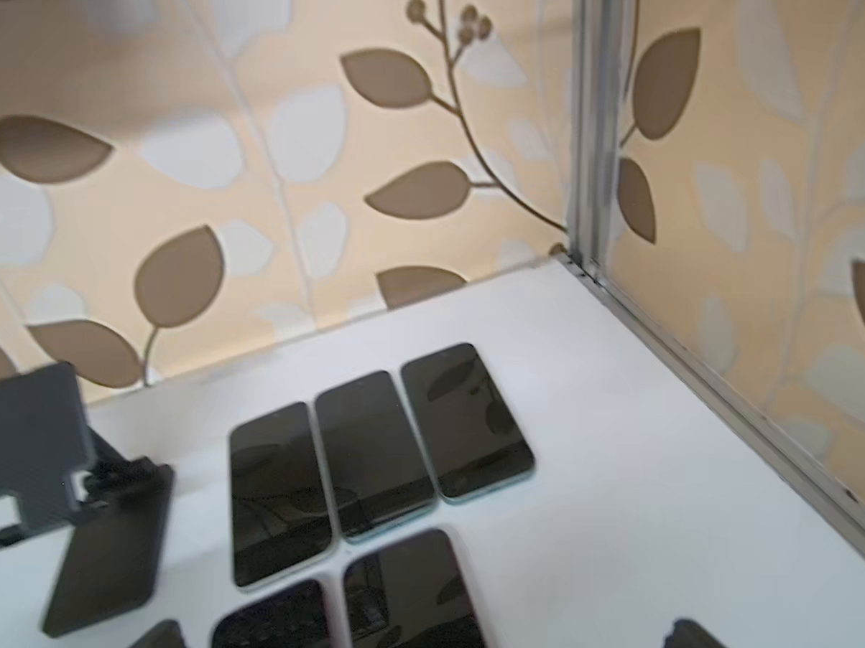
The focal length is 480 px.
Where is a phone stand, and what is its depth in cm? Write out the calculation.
Position in the image: (38, 442)
Opposite edges: (64, 363), (81, 627)
Size in the image = sqrt((81 - 64)^2 + (627 - 363)^2) = 265 px
True size: about 16.0 cm
Distance from the camera = focal length * true size / size in the image = 480 * 16.0 / 265 = 29.0 cm
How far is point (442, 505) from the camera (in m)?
0.332
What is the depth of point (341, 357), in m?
0.475
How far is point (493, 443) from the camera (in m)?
0.353
